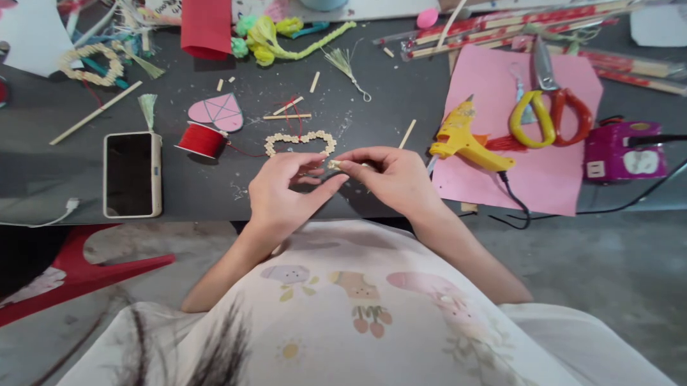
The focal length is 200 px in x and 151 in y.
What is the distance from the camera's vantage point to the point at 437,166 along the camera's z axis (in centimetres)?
30.5

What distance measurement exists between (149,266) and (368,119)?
1.279m

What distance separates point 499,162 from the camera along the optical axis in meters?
0.300

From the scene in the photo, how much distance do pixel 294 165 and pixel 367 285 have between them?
0.159 m

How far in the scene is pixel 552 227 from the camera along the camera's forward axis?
3.824 ft

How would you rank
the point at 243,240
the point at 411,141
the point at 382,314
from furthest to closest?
1. the point at 411,141
2. the point at 243,240
3. the point at 382,314

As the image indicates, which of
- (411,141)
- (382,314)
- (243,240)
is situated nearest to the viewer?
(382,314)

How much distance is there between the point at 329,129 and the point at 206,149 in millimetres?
177

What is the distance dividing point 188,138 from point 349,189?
23.4 cm

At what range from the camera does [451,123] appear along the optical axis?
296 millimetres

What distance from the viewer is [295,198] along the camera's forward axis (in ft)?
0.634

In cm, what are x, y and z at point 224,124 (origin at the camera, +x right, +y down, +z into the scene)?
(-18.0, -13.7, 28.4)

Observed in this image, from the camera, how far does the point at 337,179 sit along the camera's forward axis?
20.1 cm

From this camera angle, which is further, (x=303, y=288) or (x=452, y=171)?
(x=452, y=171)

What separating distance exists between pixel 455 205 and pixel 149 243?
1.399 metres

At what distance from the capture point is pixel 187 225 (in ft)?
3.162

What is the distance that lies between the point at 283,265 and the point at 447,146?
0.284 meters

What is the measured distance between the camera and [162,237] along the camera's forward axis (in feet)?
3.141

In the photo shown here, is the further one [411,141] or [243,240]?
[411,141]

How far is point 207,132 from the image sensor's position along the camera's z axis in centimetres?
24.9

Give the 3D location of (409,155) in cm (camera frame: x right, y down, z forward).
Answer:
(6.2, -4.8, 20.3)

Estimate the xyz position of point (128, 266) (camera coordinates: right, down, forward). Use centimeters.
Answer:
(-93.1, 42.3, 75.8)
